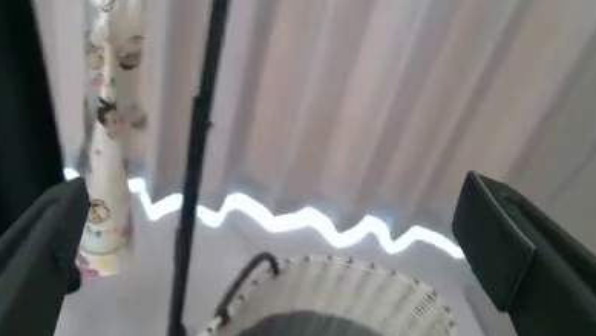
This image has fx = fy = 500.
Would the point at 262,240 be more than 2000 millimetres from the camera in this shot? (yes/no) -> no
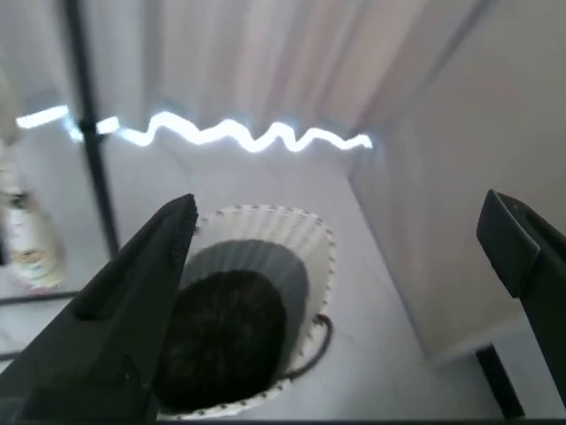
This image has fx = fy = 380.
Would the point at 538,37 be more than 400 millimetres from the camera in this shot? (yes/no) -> yes
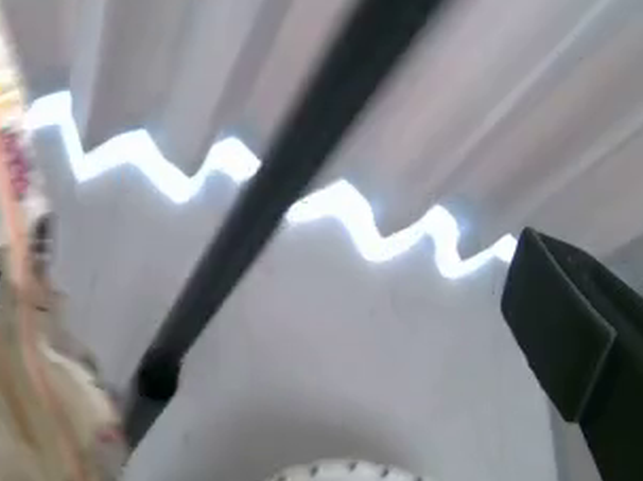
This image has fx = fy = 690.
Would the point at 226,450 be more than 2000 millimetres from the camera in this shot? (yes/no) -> no
